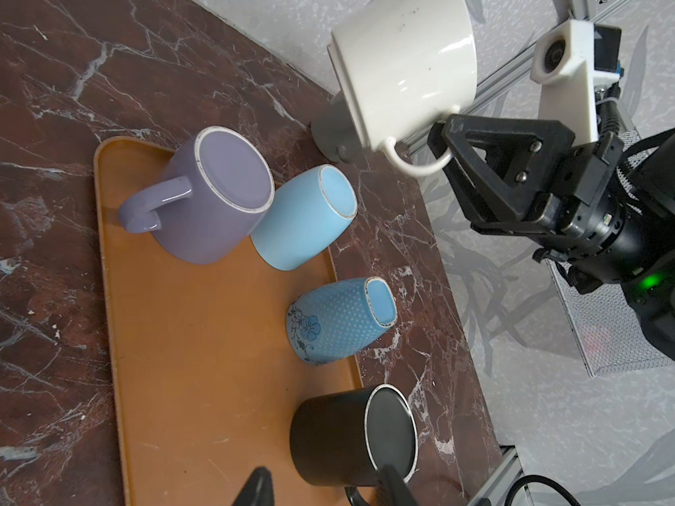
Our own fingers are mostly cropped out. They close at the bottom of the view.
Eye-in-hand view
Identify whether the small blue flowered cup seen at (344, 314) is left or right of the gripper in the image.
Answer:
Right
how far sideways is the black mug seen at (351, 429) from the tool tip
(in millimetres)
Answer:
Right 25 millimetres
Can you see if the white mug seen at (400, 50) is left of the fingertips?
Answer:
No
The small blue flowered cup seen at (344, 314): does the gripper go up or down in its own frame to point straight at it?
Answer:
Down
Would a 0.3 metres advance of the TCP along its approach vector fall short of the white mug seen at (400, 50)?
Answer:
No
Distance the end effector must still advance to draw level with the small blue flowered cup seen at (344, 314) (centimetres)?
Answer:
22.3 centimetres
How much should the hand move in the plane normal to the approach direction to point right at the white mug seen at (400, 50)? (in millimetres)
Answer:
Right 50 millimetres, then up 122 millimetres
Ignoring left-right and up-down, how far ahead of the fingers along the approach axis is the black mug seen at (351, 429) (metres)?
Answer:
0.147 metres
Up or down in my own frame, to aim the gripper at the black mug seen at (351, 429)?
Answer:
Down
